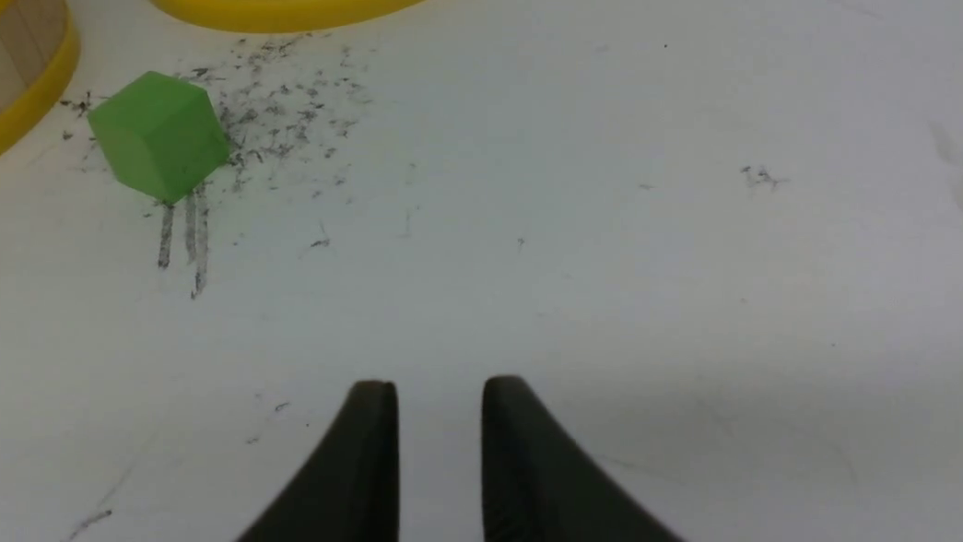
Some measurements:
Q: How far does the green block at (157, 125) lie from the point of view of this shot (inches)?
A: 12 in
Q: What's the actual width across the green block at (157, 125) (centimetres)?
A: 5 cm
